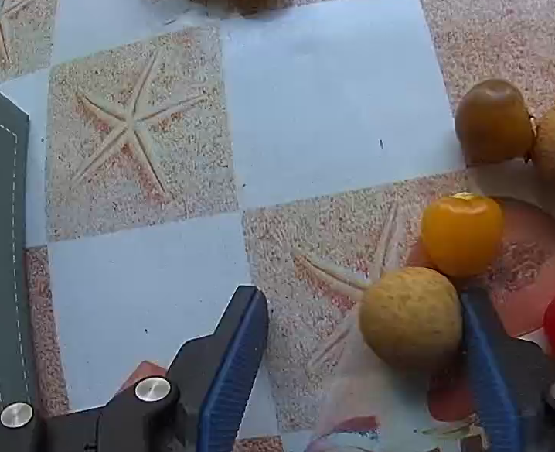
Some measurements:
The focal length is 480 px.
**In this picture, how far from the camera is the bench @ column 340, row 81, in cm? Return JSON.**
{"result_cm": 13.8}

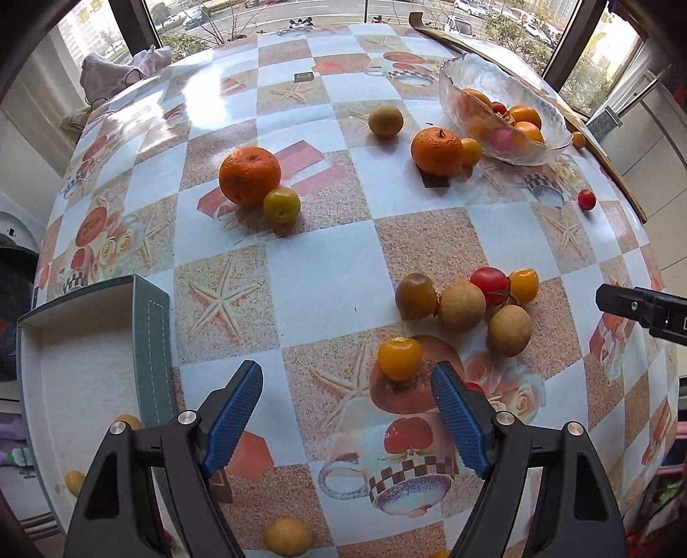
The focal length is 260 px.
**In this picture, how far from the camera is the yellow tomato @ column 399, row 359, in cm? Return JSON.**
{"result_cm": 11.9}

